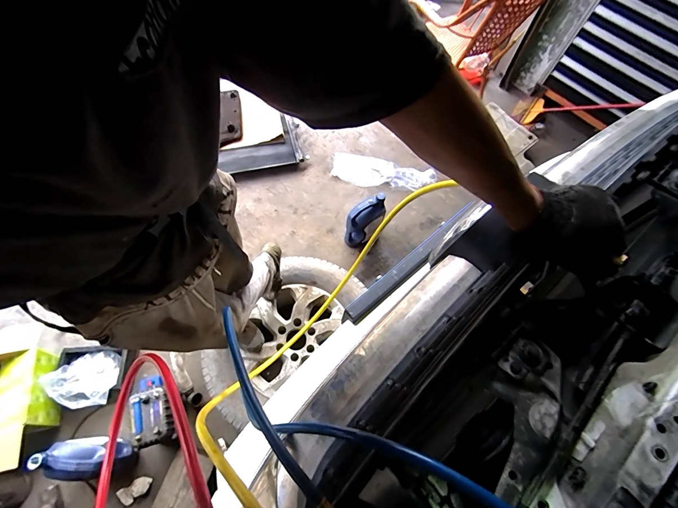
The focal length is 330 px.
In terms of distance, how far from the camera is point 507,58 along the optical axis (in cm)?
189.0

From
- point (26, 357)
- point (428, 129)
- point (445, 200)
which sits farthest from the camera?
point (445, 200)

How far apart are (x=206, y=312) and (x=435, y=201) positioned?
1.358 m

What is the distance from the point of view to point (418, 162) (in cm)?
172.1

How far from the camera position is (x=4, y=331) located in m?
1.159

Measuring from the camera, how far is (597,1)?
1443 millimetres

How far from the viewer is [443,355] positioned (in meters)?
0.342

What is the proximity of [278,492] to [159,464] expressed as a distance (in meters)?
1.156

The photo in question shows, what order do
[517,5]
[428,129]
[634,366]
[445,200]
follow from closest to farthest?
[428,129] < [634,366] < [517,5] < [445,200]

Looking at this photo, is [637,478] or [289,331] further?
[289,331]

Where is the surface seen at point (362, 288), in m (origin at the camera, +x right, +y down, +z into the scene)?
(0.093, 0.136, 1.291)

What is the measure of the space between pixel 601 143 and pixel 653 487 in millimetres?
450

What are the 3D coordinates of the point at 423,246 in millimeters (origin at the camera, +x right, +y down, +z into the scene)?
(183, -17, 715)

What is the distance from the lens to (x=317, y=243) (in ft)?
5.157

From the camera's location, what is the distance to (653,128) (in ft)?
1.594

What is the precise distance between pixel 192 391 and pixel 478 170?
50.99 inches

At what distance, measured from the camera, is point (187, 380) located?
1221 mm

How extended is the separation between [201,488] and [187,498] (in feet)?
3.476

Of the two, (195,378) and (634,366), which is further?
(195,378)

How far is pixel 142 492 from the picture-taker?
1.099 metres

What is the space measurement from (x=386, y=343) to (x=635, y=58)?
184.7cm

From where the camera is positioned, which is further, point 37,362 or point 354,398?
point 37,362

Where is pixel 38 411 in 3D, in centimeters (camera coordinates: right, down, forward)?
(-95.9, 50.3, 104.5)
